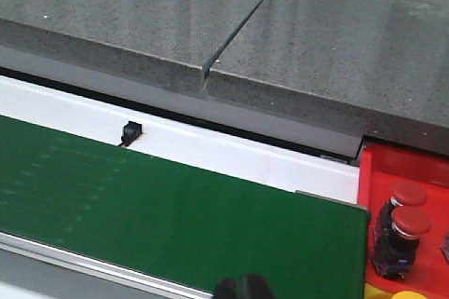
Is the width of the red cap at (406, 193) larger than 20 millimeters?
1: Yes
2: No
1

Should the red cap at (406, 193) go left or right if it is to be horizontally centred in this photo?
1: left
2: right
1

